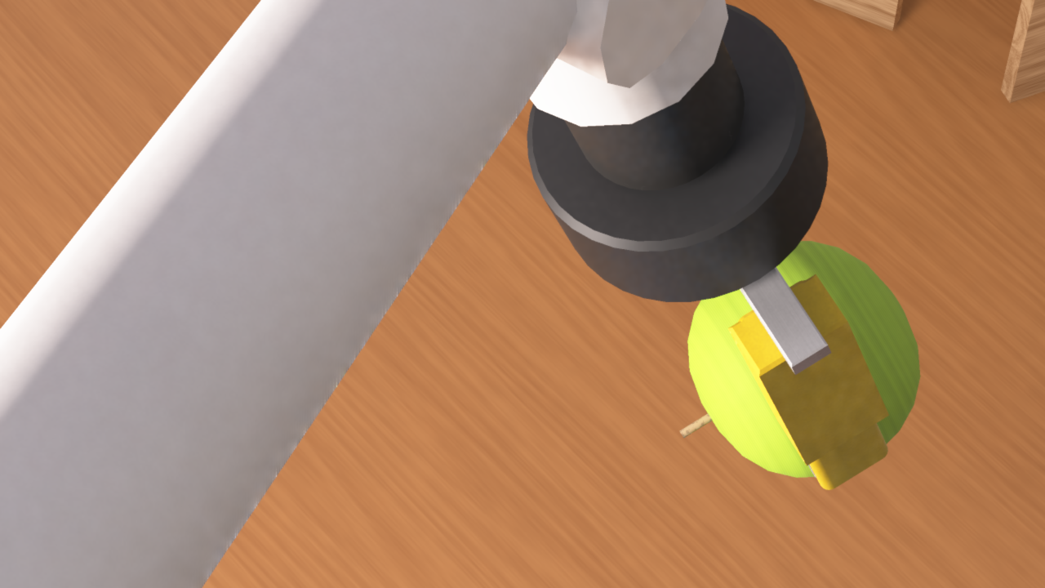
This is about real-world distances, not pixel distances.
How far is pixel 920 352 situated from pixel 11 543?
62.56 inches

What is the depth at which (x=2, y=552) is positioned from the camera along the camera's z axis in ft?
1.440

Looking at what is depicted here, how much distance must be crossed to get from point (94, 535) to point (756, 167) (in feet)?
0.913

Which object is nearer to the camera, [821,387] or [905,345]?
[821,387]

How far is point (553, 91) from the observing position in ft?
2.088

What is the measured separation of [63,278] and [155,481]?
45 mm

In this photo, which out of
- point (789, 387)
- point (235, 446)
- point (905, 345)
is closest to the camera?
point (235, 446)

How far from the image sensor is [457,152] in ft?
1.733

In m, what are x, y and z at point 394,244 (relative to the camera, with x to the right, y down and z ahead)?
(-0.023, -0.009, 0.512)

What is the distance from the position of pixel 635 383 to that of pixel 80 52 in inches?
20.20

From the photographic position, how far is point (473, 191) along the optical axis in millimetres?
2066

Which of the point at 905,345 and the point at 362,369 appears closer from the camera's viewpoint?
the point at 905,345

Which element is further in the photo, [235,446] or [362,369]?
[362,369]

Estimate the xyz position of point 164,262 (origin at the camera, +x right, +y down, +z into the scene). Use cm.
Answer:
(-6.1, -0.5, 48.0)

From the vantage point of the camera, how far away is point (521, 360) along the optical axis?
198.2 cm

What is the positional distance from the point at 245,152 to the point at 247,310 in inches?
1.33

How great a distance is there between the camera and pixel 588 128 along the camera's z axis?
0.665 m

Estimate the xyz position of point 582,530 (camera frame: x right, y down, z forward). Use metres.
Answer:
(0.041, 0.161, 1.904)

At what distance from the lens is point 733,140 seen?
0.686 m

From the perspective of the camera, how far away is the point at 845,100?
2115mm

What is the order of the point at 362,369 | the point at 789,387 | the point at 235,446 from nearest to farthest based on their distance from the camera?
the point at 235,446, the point at 789,387, the point at 362,369

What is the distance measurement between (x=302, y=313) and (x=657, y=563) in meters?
1.419

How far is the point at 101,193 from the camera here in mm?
2063
